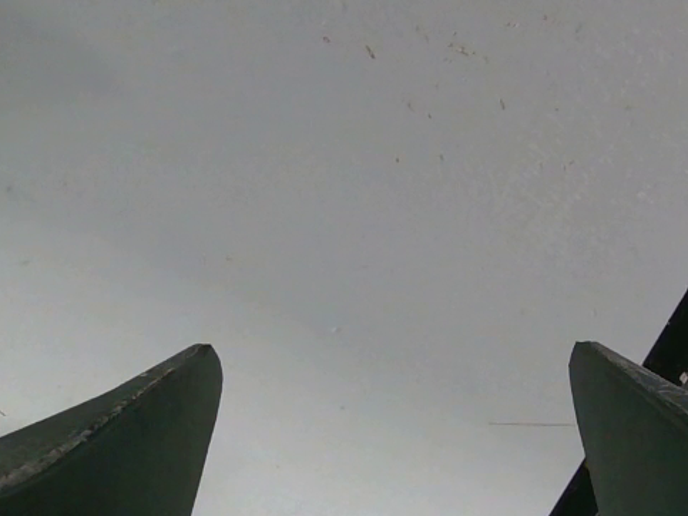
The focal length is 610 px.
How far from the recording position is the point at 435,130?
25.1 centimetres

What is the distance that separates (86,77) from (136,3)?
0.095 feet

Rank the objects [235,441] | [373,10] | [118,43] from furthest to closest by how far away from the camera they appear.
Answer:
[235,441], [373,10], [118,43]

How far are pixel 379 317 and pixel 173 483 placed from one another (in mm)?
152

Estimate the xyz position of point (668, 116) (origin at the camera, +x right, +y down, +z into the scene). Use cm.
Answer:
(15.9, -7.0, 28.8)

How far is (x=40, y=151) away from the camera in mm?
209

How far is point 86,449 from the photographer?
9.0 cm

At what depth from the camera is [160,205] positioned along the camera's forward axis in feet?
0.737

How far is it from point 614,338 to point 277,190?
19.7cm

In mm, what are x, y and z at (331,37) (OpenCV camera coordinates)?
(-4, -81, 229)

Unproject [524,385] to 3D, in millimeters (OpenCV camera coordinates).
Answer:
(91, 64, 299)

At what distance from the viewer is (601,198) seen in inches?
11.30

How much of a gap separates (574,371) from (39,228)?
6.94 inches

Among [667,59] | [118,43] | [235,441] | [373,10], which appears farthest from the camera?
[667,59]

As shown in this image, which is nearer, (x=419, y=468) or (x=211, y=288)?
(x=211, y=288)

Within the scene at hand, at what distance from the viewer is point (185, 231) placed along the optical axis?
0.229m

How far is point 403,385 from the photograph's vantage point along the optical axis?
10.87 inches

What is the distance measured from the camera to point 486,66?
252 mm

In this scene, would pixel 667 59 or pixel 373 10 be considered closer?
pixel 373 10

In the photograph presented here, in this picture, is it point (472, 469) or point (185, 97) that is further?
point (472, 469)

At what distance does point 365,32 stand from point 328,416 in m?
0.158

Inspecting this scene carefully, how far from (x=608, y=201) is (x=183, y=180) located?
0.197 metres

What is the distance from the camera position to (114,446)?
0.098m
